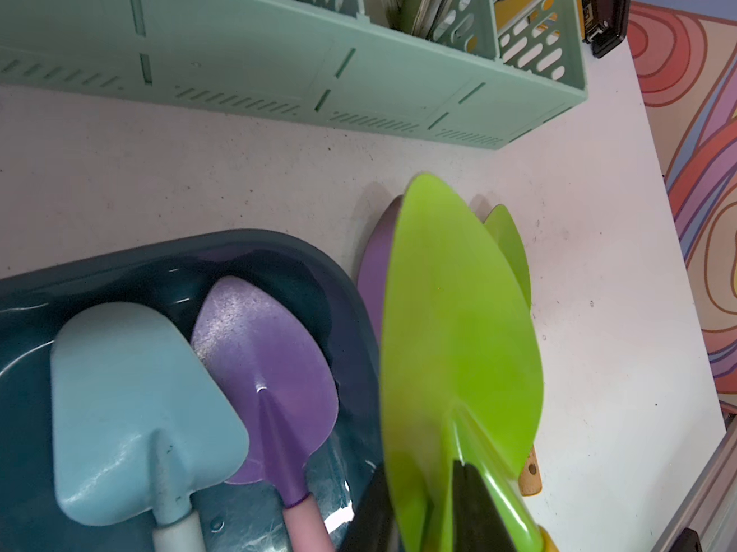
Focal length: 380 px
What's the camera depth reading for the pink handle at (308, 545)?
The camera depth at the pink handle at (308, 545) is 8.0in.
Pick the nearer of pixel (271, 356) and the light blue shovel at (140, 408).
Looking at pixel (271, 356) and the light blue shovel at (140, 408), the camera sits closer to the light blue shovel at (140, 408).
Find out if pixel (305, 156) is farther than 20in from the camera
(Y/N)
N
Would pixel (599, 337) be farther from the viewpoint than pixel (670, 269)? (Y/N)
N
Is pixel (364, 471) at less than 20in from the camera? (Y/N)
Y
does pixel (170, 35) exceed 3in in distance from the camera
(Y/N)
Y
